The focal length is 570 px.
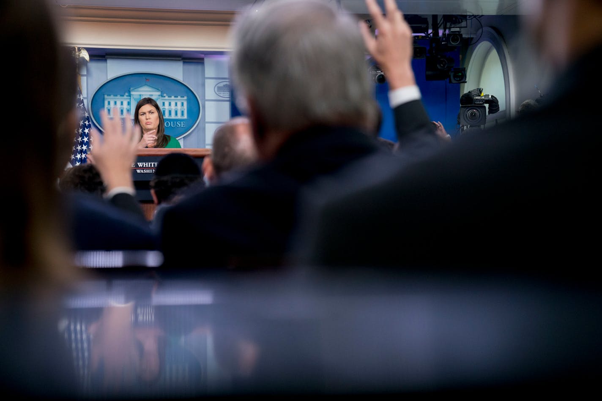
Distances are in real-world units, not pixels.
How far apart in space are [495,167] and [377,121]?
1.08 metres

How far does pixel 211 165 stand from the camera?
159cm

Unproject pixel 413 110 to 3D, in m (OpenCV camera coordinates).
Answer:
(0.23, -0.18, 1.16)

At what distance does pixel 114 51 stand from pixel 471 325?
8142 mm

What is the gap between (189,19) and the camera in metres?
7.61

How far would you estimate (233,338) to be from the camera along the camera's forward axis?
21 centimetres

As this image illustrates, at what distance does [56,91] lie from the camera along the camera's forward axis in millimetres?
516

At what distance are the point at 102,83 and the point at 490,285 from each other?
812 centimetres

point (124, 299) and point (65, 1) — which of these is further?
point (65, 1)

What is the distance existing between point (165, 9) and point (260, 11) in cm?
701

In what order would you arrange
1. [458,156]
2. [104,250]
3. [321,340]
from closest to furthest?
[321,340] → [458,156] → [104,250]

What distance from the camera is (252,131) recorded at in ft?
3.35

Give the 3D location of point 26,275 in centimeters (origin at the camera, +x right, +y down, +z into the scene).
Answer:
(-19, 5, 39)

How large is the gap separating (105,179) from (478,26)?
8284mm

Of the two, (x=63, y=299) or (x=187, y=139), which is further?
(x=187, y=139)

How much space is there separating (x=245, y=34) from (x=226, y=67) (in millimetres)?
7309

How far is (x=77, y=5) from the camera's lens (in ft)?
23.4

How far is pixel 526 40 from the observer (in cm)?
57

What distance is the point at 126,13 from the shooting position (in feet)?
24.4

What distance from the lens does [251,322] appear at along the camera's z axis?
9.1 inches

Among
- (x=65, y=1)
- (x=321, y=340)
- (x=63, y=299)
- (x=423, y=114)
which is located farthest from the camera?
(x=65, y=1)

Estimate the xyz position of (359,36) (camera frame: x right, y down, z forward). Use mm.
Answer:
(103, -290, 1013)

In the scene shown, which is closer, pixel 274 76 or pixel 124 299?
pixel 124 299
